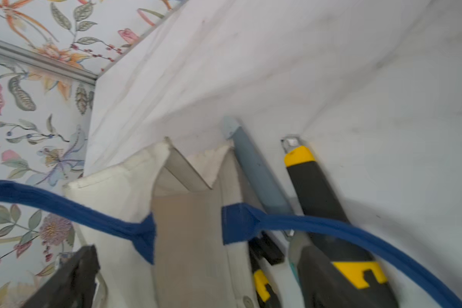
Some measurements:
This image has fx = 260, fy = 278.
Would pushing the black-and-yellow cutter seen at (322,202) toward the gripper mean moving it leftward in the camera's view?
A: no B: yes
B
If the gripper shifted slightly left, as seen from its camera, would its distance to the black-and-yellow cutter seen at (322,202) become larger or smaller?
A: smaller B: larger
B
